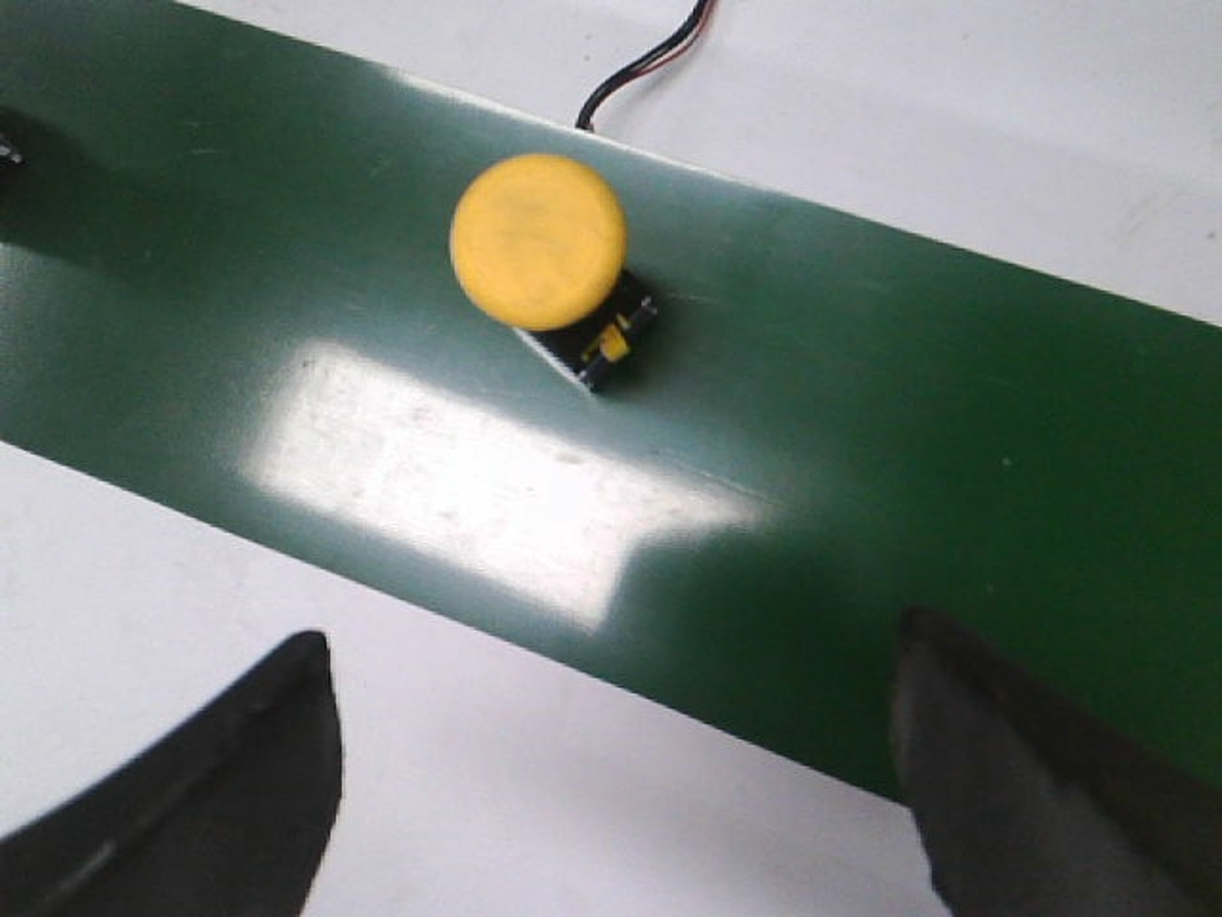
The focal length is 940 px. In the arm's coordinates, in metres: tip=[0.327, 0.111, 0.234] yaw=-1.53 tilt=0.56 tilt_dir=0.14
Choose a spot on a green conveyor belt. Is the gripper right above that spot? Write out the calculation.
Green conveyor belt: pixel (867, 421)
Where the gripper would land: (660, 656)
Error right in the picture: about 0.059 m
Error up in the picture: about 0.063 m
Picture right, in the arm's axes = (cos(yaw), sin(yaw)) = (cos(-1.53), sin(-1.53)) = (0.041, -0.999)
Picture up, in the arm's axes = (-sin(yaw), cos(yaw)) = (0.999, 0.041)
Move = error right * picture right + error up * picture up = 0.059 * (0.041, -0.999) + 0.063 * (0.999, 0.041) = (0.065, -0.056) m
New position = tip + move = (0.327, 0.111) + (0.065, -0.056) = (0.392, 0.055) m
Distance to move = sqrt(0.065^2 + (-0.056)^2) = 0.086 m
Lined up (within 0.02 m)? 0.086 >= 0.02, so no
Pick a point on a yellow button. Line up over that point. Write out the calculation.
Yellow button: pixel (541, 228)
Where the gripper would land: (660, 656)
Error right in the picture: about -0.020 m
Error up in the picture: about 0.089 m
Picture right, in the arm's axes = (cos(yaw), sin(yaw)) = (cos(-1.53), sin(-1.53)) = (0.041, -0.999)
Picture up, in the arm's axes = (-sin(yaw), cos(yaw)) = (0.999, 0.041)
Move = error right * picture right + error up * picture up = -0.020 * (0.041, -0.999) + 0.089 * (0.999, 0.041) = (0.088, 0.024) m
New position = tip + move = (0.327, 0.111) + (0.088, 0.024) = (0.415, 0.135) m
Distance to move = sqrt(0.088^2 + 0.024^2) = 0.091 m
Already lined up (within 0.02 m)? 0.091 >= 0.02, so no
